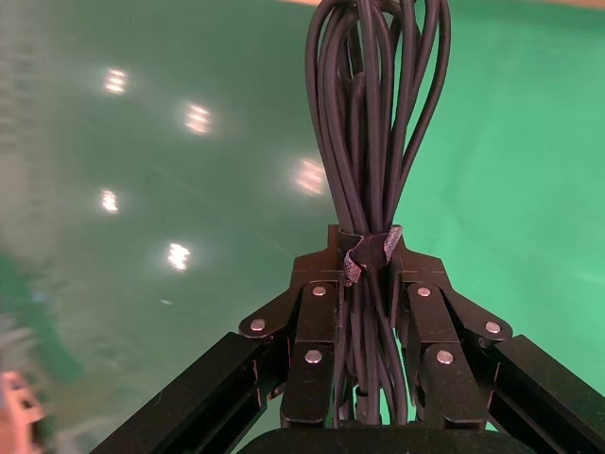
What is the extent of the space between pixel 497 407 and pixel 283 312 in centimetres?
6.1

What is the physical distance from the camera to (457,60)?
0.343 metres

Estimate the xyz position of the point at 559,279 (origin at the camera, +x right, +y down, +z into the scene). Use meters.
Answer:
(0.218, 0.045, 0.328)

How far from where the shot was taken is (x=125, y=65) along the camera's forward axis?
609 mm

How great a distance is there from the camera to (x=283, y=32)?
0.440m

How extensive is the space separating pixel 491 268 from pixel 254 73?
32.8cm

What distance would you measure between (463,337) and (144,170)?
59.9 centimetres

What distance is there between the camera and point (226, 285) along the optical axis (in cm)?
56.6

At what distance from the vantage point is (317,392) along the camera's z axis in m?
0.085

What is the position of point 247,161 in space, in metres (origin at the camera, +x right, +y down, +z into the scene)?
(-0.065, -0.079, 0.502)

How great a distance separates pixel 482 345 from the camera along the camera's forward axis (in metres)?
0.101

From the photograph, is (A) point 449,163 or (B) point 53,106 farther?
(B) point 53,106

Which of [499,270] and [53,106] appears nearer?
[499,270]

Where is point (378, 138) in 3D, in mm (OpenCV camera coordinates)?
(25, -29, 133)

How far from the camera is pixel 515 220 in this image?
33.9cm

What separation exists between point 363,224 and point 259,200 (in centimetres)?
36.8

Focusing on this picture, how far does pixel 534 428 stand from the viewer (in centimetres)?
8.6

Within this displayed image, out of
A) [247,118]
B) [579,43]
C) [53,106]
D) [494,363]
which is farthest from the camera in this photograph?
[53,106]

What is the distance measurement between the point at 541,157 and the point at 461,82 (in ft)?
0.303

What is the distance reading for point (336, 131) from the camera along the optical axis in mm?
135

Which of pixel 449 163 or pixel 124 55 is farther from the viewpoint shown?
pixel 124 55

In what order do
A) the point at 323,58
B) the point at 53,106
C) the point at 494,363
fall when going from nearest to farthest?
the point at 494,363 < the point at 323,58 < the point at 53,106

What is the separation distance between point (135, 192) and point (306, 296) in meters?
0.591
